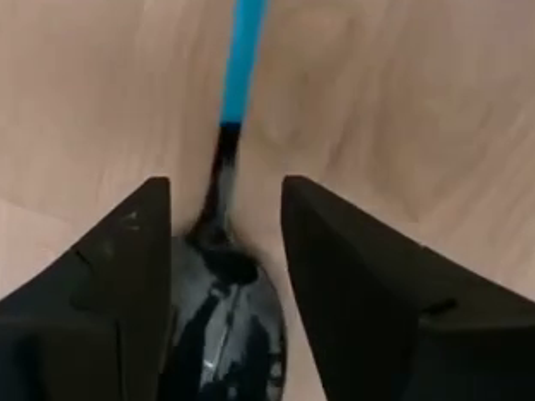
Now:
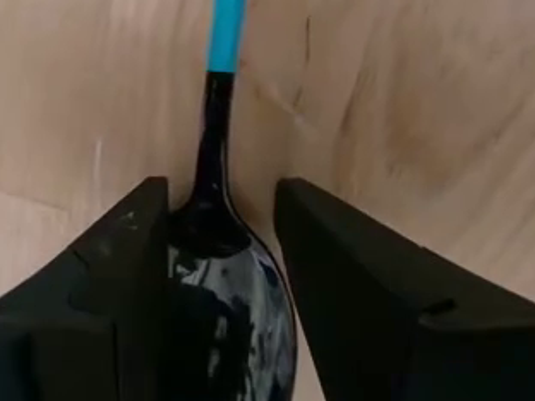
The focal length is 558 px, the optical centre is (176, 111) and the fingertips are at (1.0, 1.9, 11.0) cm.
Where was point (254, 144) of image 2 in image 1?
[256, 180]
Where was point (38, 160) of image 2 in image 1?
[61, 183]
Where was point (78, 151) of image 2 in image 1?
[97, 177]
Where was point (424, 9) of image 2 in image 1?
[407, 63]
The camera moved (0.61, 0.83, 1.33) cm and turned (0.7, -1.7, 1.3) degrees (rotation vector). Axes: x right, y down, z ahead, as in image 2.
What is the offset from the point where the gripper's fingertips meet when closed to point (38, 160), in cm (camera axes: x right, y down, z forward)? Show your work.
Same point in image 1: (61, 183)
Lens distortion: small
Without the rotation = (61, 183) rotated by (-0.7, 1.7, -1.3) degrees = (80, 192)
Shift in x = 80 - 38 = 42 px
Pixels from centre = 80 - 176 = -96 px
Depth = (focal length * move right - pixels from centre * move ahead) / shift = (558 * 0.61 - (-96) * 1.33) / 42 = (340.38 - (-127.68)) / 42 = 468.06 / 42 = 11.1 cm
Right of the camera = (x - centre x) * depth / focal length = (38 - 176) * 11.1 / 558 = -2.7 cm
Down from the camera = (y - centre y) * depth / focal length = (160 - 111) * 11.1 / 558 = 1.0 cm
From the fingertips = (right, down, depth) - fingertips = (-2.7, 1.0, 11.1) - (1.0, 1.9, 11.0) = (-3.7, -0.9, 0.1) cm
Would closing now pinch that exact spot? maybe
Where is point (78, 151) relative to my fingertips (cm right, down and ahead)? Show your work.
Same point in image 1: (97, 177)
Lens distortion: small
Without the rotation = (97, 177) rotated by (-0.7, 1.7, -1.3) degrees = (115, 185)
Shift in x = 115 - 78 = 37 px
Pixels from centre = 115 - 176 = -61 px
Depth = (focal length * move right - pixels from centre * move ahead) / shift = (558 * 0.61 - (-61) * 1.33) / 37 = (340.38 - (-81.13)) / 37 = 421.51 / 37 = 11.4 cm
Right of the camera = (x - centre x) * depth / focal length = (78 - 176) * 11.4 / 558 = -2.0 cm
Down from the camera = (y - centre y) * depth / focal length = (151 - 111) * 11.4 / 558 = 0.8 cm
From the fingertips = (right, down, depth) - fingertips = (-2.0, 0.8, 11.4) - (1.0, 1.9, 11.0) = (-3.0, -1.1, 0.4) cm
Would closing now pinch that exact spot? maybe
